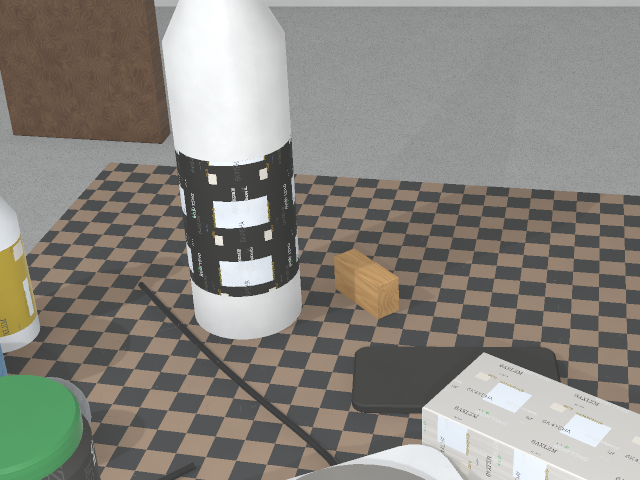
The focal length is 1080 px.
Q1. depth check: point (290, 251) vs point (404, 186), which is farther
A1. Point (404, 186)

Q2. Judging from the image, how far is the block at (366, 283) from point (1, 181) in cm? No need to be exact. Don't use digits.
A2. Two hundred twenty-seven centimetres

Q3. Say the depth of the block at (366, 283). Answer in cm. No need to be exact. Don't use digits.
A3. Eighty-six centimetres

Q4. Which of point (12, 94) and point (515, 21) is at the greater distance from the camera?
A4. Point (515, 21)

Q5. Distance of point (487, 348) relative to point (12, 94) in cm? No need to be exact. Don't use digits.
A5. Two hundred fifty-eight centimetres

